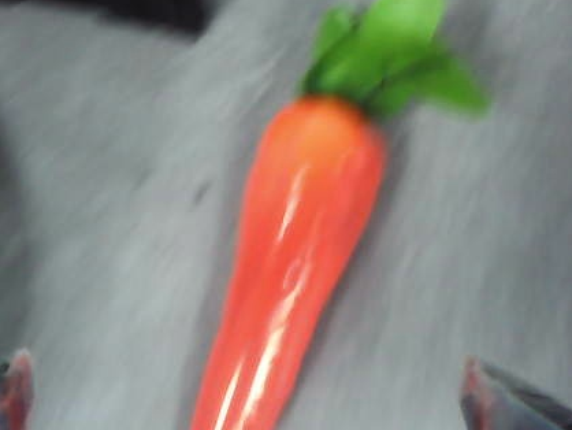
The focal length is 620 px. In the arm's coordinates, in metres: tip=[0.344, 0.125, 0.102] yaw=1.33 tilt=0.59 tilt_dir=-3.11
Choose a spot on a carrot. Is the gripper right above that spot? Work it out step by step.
Carrot: at (289, 285)
Where the gripper would land: (284, 374)
Error right in the image ≈ 0.002 m
Error up in the image ≈ 0.028 m
Image right, in the arm's axes = (cos(yaw), sin(yaw)) = (cos(1.33), sin(1.33)) = (0.238, 0.971)
Image up, in the arm's axes = (-sin(yaw), cos(yaw)) = (-0.971, 0.238)
Move = error right × image right + error up × image up = 0.002 × (0.238, 0.971) + 0.028 × (-0.971, 0.238) = (-0.027, 0.009) m
Goal = tip + move = (0.344, 0.125) + (-0.027, 0.009) = (0.317, 0.134) m
Distance to move = √((-0.027)² + 0.009²) = 0.028 m
Lined up (within 0.02 m)? 0.028 ≥ 0.02, so no
